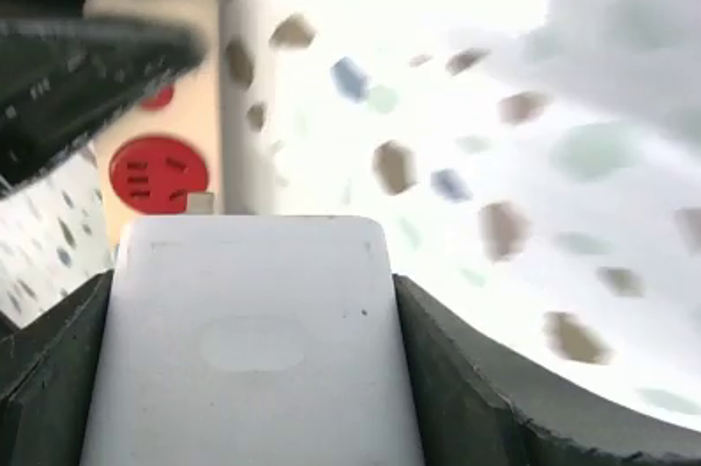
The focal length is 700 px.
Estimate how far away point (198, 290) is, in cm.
12.5
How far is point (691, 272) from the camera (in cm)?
17.9
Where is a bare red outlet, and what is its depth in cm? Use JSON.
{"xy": [154, 170], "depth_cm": 25.8}
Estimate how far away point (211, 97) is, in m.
0.243
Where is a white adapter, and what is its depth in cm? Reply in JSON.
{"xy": [253, 435], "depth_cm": 10.7}
